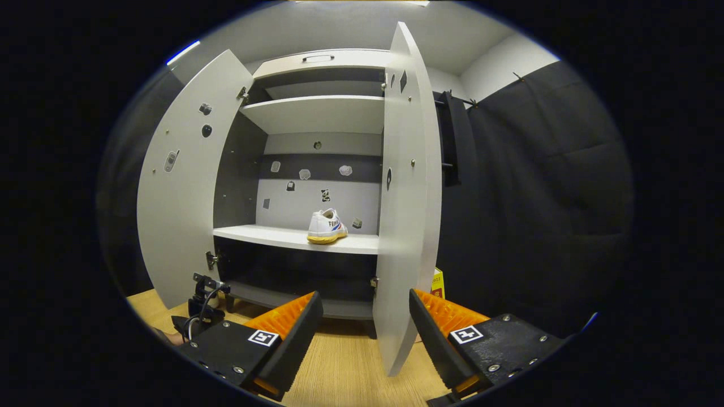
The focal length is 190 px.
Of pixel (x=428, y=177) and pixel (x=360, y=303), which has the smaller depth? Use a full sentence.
Depth-wise, of pixel (x=428, y=177) and pixel (x=360, y=303), the nearer is pixel (x=428, y=177).
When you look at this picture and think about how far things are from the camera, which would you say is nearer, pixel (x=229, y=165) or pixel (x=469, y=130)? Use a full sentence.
Between pixel (x=469, y=130) and pixel (x=229, y=165), the nearer to the camera turns out to be pixel (x=229, y=165).
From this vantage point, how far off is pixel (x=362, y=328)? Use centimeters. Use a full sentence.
The distance from the camera to pixel (x=362, y=328) is 44.7 cm.
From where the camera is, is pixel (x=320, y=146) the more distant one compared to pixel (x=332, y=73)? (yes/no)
Yes
